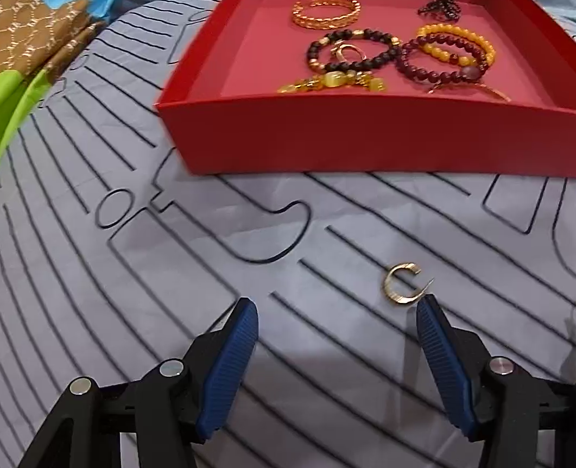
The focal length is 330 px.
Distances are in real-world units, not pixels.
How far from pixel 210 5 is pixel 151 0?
17.1 centimetres

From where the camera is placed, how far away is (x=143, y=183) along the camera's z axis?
17.5 centimetres

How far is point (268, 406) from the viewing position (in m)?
0.12

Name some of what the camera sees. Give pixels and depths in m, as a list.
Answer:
- grey sheet [335,215]: 0.150 m

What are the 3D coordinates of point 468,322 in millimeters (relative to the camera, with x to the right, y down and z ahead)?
(73, 38, 119)

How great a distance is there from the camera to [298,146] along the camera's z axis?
14.4 cm

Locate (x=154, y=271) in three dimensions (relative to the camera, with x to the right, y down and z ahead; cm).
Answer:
(-6.3, 1.8, 14.9)

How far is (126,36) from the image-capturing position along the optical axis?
28.6cm

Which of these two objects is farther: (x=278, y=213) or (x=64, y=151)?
(x=64, y=151)

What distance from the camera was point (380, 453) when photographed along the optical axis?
0.10 meters

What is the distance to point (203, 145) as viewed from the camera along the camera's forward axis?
0.483 ft

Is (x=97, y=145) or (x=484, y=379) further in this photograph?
(x=97, y=145)

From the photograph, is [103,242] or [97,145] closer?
[103,242]

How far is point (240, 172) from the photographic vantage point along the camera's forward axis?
16.5 centimetres

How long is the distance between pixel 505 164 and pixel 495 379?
4.59 inches

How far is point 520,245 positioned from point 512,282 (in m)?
0.02

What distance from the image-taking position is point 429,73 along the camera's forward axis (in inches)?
7.03

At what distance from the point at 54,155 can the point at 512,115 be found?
0.29 meters
